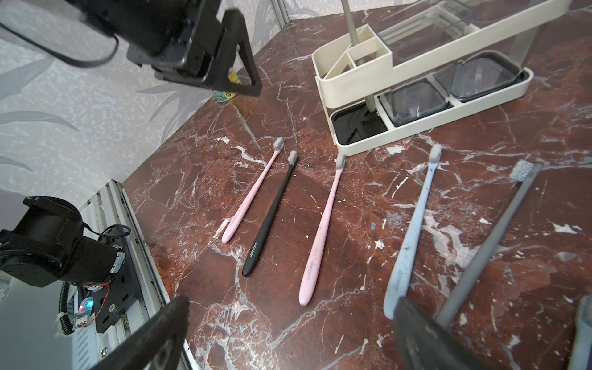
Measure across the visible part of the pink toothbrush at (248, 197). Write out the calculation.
True size ~ 18.5 cm
Endpoints: (223, 242), (282, 138)
Size in the image = sqrt((282 - 223)**2 + (242 - 138)**2) = 120 px
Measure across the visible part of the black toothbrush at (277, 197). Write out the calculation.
True size ~ 18.2 cm
Endpoints: (244, 276), (296, 152)
Size in the image = sqrt((296 - 244)**2 + (276 - 152)**2) = 134 px
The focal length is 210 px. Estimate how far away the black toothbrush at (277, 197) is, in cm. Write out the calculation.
Depth = focal length * true size / size in the image = 210 * 18.2 / 134 = 28.5 cm
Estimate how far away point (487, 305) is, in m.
0.166
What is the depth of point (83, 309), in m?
0.328
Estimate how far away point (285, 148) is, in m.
0.365
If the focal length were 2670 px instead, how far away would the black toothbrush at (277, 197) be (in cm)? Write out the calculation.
Depth = focal length * true size / size in the image = 2670 * 18.2 / 134 = 362.6 cm
